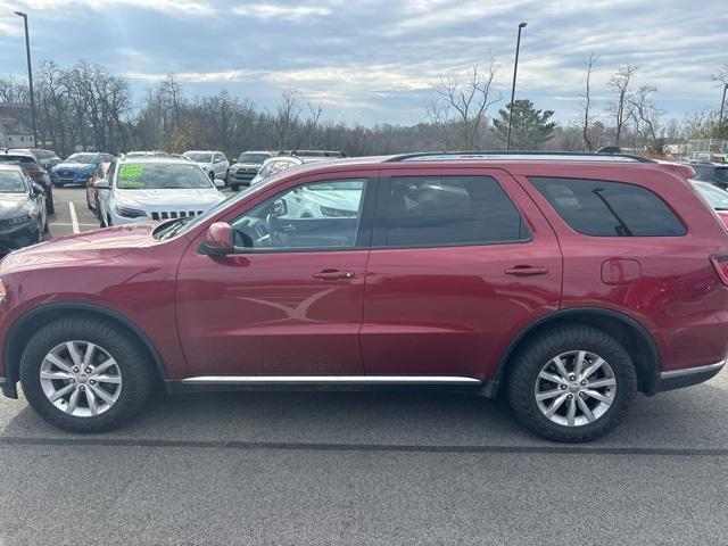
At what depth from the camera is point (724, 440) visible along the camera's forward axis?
364 cm

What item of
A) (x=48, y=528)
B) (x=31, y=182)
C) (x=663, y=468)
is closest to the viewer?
(x=48, y=528)

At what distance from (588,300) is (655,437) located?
1123mm

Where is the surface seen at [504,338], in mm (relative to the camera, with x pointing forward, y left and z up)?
(3428, -871, -406)

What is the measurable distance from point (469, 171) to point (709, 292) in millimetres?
1659

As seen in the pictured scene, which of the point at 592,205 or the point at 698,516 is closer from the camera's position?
the point at 698,516

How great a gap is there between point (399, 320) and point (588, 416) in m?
1.37

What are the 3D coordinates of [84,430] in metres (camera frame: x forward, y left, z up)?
(3.58, 1.81, -1.02)

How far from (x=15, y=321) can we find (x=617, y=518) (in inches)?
144

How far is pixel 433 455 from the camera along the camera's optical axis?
3.39 metres

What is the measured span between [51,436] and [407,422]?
7.65ft

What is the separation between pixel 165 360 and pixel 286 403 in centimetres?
98

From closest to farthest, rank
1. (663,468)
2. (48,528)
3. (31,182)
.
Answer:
(48,528), (663,468), (31,182)

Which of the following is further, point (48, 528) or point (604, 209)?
point (604, 209)

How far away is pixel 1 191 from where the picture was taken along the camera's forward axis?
917 centimetres

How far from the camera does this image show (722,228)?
11.5 feet

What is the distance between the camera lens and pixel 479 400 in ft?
13.7

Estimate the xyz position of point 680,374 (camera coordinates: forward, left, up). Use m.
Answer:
(3.54, -2.03, -0.65)

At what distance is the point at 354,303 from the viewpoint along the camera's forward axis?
3.38m

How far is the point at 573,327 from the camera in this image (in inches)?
137

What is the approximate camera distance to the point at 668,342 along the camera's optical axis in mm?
3467

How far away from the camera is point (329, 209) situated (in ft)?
12.8

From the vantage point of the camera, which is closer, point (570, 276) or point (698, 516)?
point (698, 516)
